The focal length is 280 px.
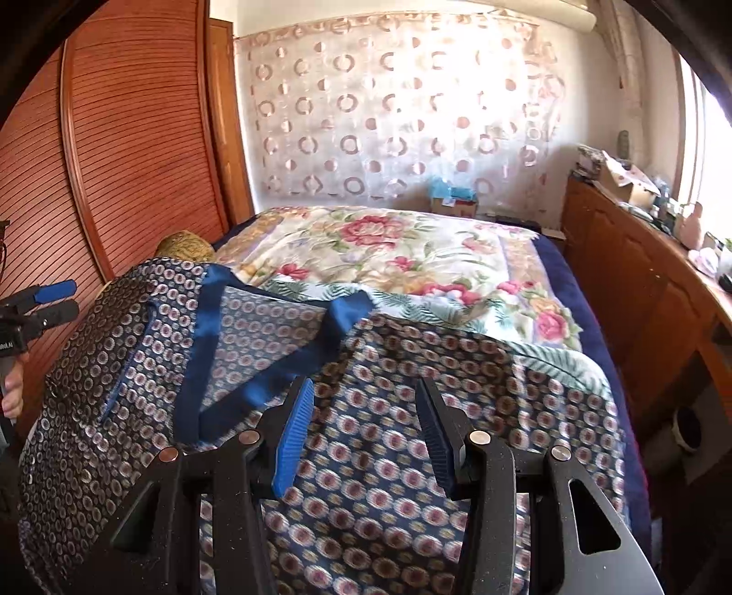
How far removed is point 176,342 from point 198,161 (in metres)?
1.076

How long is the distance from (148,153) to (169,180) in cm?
16.0

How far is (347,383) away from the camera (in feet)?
0.777

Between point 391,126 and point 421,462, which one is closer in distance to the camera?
point 421,462

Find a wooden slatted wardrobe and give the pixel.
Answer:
[128,151]

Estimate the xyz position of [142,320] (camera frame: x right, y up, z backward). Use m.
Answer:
(-0.277, -0.009, -0.275)

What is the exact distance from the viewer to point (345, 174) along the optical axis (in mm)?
1813

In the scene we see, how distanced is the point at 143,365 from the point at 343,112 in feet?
6.183

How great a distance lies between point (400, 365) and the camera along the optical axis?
0.816 feet

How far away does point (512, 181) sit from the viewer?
5.011 feet

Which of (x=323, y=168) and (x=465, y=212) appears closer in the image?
(x=465, y=212)

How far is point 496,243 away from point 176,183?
1313 mm

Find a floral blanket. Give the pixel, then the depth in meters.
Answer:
(412, 256), 0.951 meters

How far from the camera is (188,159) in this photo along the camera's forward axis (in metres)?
0.887

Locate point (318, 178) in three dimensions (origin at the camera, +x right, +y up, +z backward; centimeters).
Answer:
(-32.9, 96.4, -187.5)

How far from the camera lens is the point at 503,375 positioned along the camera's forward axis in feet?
0.747

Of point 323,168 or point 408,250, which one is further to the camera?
point 323,168

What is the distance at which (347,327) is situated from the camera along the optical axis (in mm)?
275

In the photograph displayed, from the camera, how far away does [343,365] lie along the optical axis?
251mm
